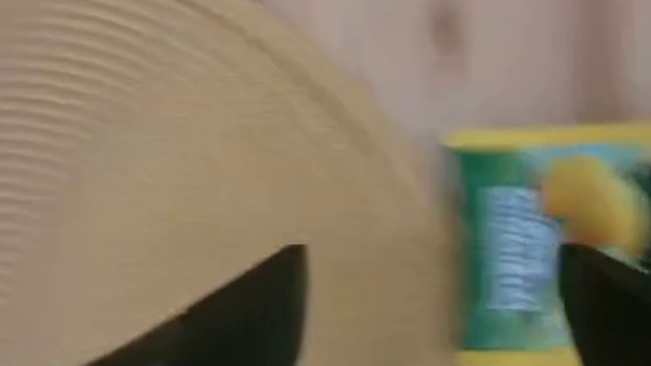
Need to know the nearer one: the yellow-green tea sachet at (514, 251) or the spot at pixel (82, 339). The yellow-green tea sachet at (514, 251).
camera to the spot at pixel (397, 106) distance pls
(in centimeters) That's 16.0 cm.
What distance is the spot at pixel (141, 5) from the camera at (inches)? It's 7.6 in away.
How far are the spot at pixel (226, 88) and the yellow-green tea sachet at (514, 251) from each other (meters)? approx 0.107 m
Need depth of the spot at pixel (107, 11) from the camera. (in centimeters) I'd estimate 19.8 cm.
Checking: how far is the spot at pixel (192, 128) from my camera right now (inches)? 7.2 in, roughly.
